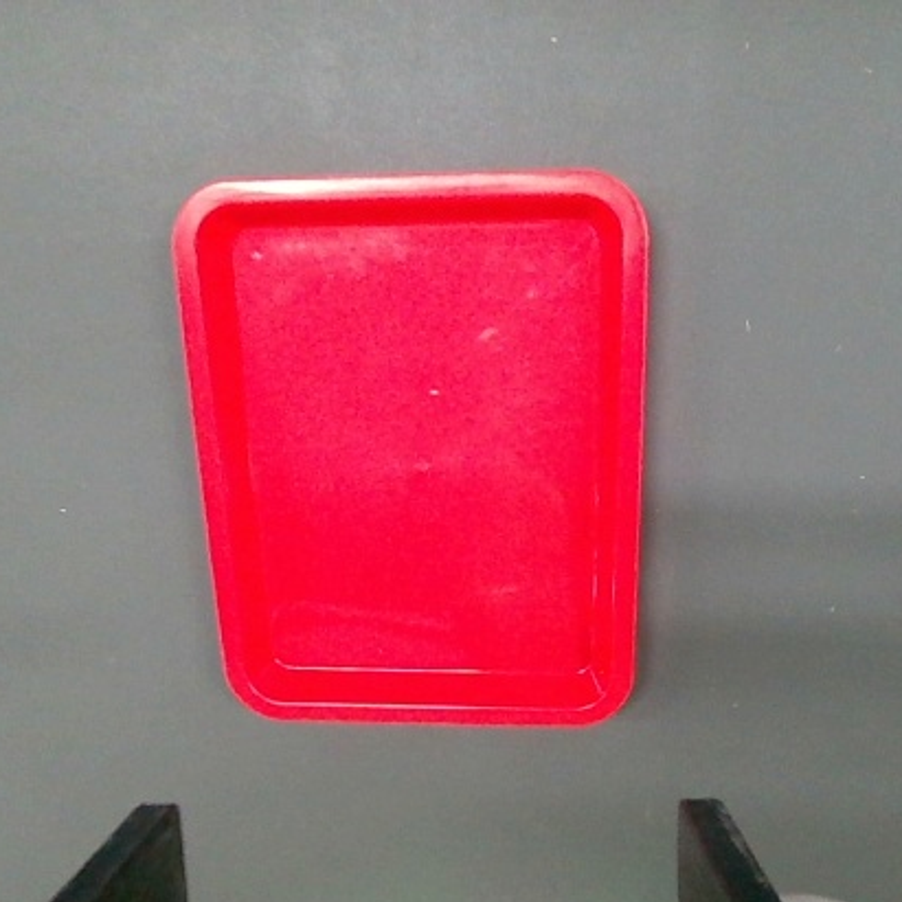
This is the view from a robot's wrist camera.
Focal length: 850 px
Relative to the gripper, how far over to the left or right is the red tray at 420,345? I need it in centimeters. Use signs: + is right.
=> -3.1
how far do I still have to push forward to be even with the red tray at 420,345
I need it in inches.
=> 14.1
